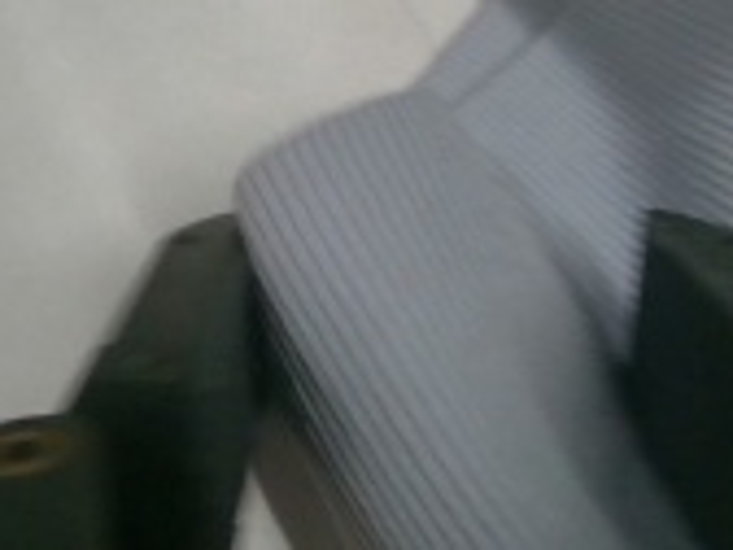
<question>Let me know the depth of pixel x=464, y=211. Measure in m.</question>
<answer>around 0.093 metres</answer>
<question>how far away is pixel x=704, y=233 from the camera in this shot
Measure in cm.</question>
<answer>around 8.8 centimetres</answer>
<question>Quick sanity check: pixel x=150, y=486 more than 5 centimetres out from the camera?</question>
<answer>yes</answer>
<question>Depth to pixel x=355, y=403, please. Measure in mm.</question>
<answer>around 83 millimetres</answer>
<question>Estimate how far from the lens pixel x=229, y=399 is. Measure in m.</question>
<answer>around 0.077 metres</answer>
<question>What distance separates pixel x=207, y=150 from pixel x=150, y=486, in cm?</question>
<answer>around 6.3 centimetres</answer>
